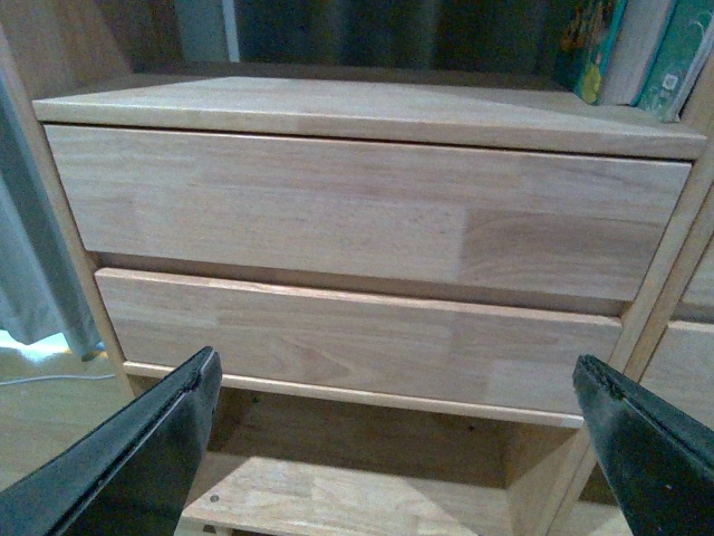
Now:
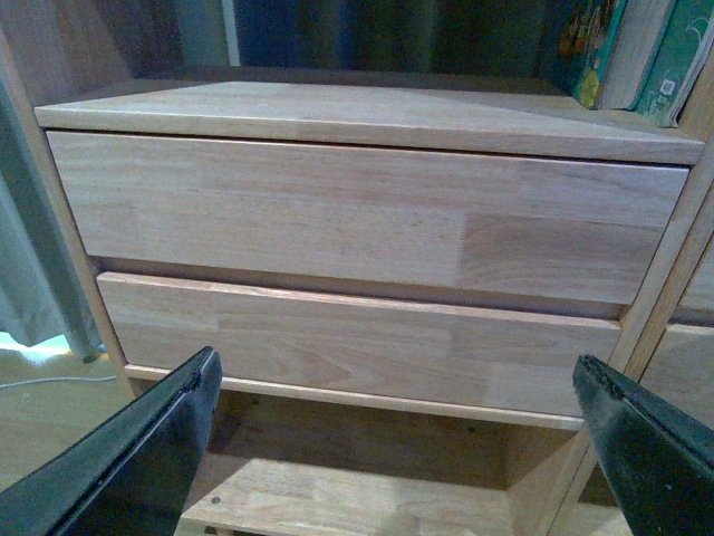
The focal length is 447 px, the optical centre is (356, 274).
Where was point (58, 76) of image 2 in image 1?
[57, 70]
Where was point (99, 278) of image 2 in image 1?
[98, 274]
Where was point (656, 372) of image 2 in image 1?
[657, 370]
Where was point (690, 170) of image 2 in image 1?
[692, 165]
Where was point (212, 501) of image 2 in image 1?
[211, 500]
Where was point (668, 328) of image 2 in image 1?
[670, 325]
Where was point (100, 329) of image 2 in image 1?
[99, 327]
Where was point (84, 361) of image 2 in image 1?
[82, 359]
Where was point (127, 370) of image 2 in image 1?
[126, 367]
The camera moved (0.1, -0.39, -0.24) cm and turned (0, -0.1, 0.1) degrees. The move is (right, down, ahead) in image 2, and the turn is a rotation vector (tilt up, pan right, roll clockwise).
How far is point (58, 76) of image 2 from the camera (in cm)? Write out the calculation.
Match in image 1: (57, 70)
Lens distortion: small
Corrected for the turn = (57, 70) rotated by (0, 0.1, -0.1) degrees = (58, 71)
Disparity in y = 71 - 76 = -5 px, too small to triangulate
Depth ≈ 42.1 cm
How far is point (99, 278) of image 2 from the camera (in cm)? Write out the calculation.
Match in image 1: (98, 274)
Lens distortion: small
Corrected for the turn = (98, 274) rotated by (0, 0.1, -0.1) degrees = (99, 274)
Disparity in y = 274 - 278 = -4 px, too small to triangulate
Depth ≈ 49.2 cm
